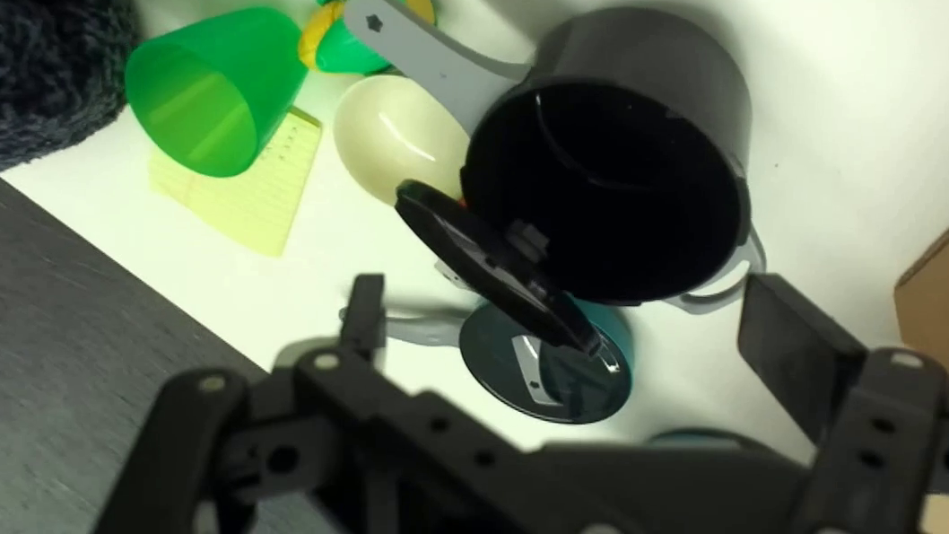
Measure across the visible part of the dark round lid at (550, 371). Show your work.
True span ≈ 11.4 cm
Opposite edges: (459, 346), (629, 394)
Span in pixels = sqrt((629 - 459)^2 + (394 - 346)^2) = 177 px
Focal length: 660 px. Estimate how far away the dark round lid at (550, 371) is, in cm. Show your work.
Distance = focal length * true span / span in pixels = 660 * 11.4 / 177 = 42.5 cm
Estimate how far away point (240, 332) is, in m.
0.595
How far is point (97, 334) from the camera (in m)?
0.801
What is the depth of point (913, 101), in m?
0.283
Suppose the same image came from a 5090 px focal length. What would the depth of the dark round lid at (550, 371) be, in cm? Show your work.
Distance = focal length * true span / span in pixels = 5090 * 11.4 / 177 = 327.8 cm
